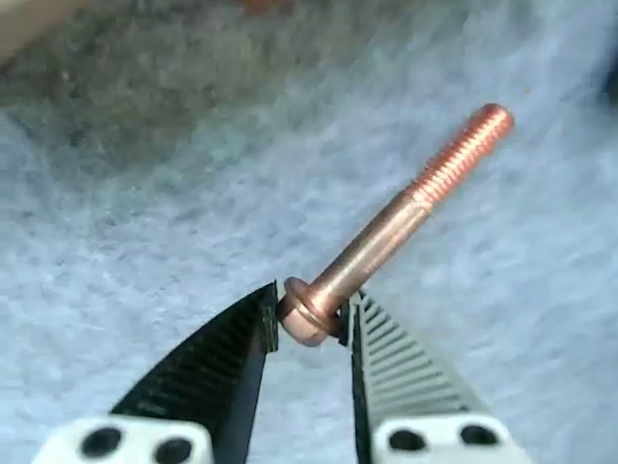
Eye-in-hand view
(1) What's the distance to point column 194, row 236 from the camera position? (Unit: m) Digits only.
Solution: 0.129
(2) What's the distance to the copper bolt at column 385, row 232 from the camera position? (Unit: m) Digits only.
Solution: 0.108
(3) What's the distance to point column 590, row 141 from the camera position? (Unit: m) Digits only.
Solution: 0.112
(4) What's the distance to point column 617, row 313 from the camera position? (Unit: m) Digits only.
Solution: 0.145
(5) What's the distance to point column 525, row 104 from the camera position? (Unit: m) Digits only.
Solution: 0.107
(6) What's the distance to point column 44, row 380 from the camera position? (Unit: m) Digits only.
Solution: 0.164
